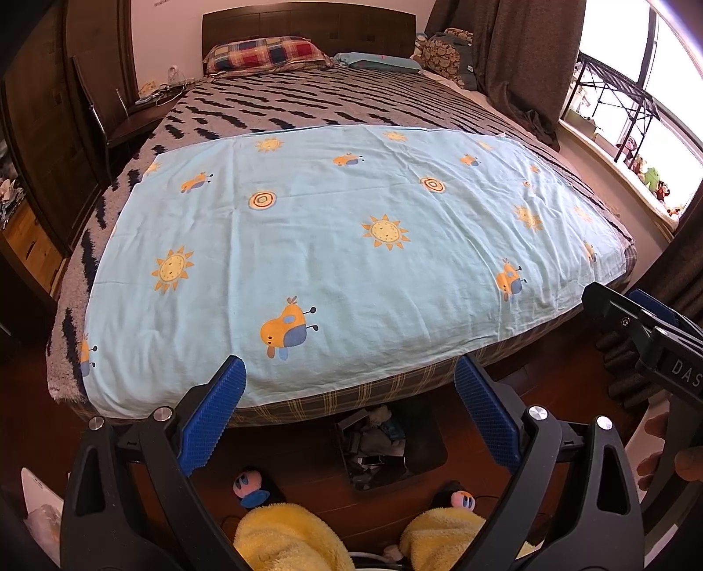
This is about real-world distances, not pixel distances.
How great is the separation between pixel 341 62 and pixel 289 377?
1.75 m

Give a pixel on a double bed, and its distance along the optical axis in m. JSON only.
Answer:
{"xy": [307, 110], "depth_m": 0.677}

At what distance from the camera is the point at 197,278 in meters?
0.29

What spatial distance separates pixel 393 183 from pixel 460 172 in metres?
0.17

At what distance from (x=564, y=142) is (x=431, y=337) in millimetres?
1487

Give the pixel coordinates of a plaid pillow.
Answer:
(263, 55)

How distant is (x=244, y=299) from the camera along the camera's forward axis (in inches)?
10.95

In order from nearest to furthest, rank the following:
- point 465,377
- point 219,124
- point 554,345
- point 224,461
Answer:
1. point 465,377
2. point 224,461
3. point 219,124
4. point 554,345

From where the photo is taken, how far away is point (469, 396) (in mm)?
95

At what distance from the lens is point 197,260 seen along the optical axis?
0.30m

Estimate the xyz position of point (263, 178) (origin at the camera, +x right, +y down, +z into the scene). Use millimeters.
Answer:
(-152, -180, 423)

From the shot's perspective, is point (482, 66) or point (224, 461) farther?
point (482, 66)

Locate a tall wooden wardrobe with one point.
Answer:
[57,131]

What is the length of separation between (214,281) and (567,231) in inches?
24.52

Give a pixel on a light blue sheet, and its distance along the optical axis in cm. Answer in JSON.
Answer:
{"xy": [333, 245], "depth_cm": 33.6}

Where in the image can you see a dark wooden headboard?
(307,26)

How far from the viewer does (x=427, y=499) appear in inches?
21.06

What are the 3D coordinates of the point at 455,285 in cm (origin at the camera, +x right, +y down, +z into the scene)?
(12.6, 0.3, 31.2)

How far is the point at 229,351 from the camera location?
245mm

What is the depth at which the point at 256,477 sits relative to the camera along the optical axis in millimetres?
483

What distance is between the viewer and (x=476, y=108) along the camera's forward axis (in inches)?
39.28

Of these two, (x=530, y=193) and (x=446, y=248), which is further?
(x=530, y=193)
